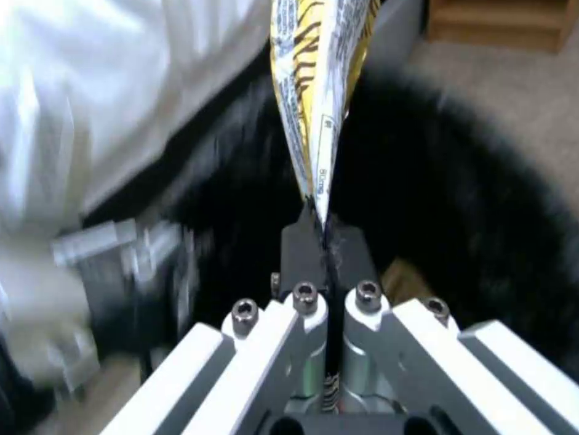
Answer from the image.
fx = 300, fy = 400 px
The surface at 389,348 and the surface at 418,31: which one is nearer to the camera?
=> The surface at 389,348
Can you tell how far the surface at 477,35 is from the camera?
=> 1016 mm
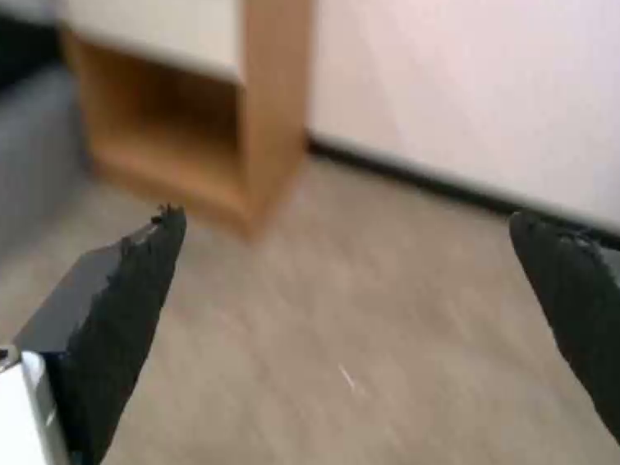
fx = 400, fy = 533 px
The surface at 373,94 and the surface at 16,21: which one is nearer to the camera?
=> The surface at 16,21
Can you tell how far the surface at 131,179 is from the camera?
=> 878 mm
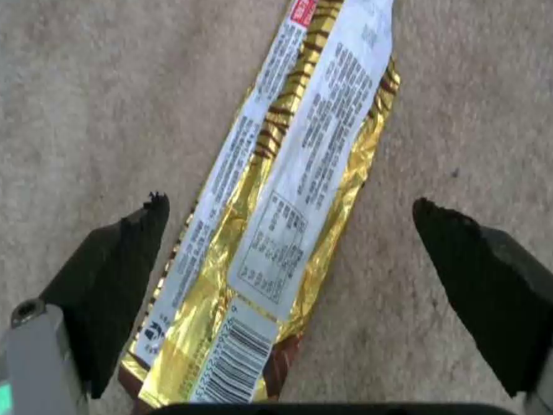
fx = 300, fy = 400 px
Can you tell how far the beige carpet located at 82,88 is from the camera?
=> 159 mm
